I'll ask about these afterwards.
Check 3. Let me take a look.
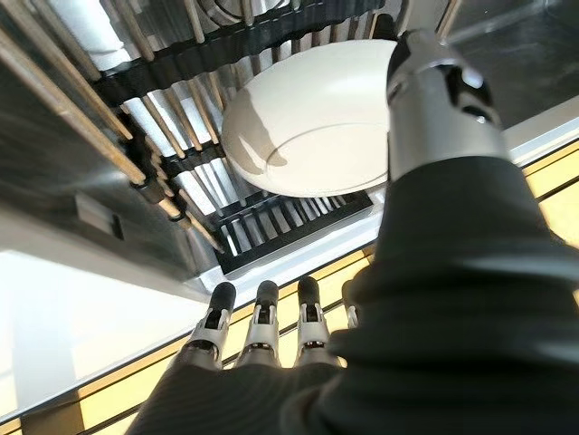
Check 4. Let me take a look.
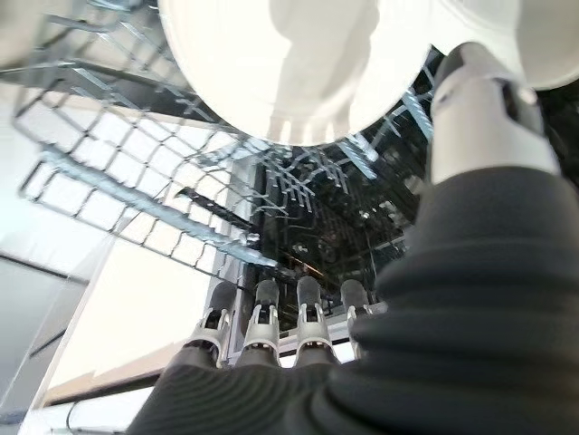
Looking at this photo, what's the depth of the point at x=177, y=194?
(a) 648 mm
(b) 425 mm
b
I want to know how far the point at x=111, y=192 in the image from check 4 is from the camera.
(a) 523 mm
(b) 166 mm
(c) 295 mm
c
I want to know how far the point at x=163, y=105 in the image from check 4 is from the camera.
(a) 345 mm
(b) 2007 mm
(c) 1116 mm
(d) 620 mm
a
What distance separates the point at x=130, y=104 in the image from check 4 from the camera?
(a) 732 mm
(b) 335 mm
b
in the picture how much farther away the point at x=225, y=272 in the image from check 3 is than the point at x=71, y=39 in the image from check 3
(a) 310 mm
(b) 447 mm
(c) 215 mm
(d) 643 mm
c
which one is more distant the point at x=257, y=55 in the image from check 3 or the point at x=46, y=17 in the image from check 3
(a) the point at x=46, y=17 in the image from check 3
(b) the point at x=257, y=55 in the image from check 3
b
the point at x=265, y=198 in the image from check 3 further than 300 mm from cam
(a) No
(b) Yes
b
